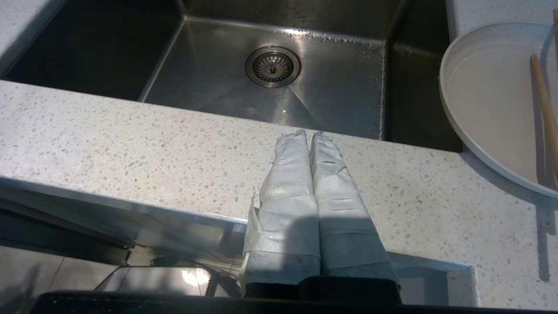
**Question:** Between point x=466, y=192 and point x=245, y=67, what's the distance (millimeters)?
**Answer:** Looks like 501 mm.

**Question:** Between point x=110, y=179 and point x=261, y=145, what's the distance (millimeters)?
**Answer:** Looks like 131 mm.

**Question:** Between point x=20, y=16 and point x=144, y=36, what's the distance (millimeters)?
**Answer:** Looks like 223 mm.

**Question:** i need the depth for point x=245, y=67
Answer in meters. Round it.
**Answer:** It's roughly 0.62 m from the lens.

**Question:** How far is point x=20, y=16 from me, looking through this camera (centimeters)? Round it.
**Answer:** It's 34 cm away.

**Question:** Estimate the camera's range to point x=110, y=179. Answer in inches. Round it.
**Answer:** Depth: 9 in.

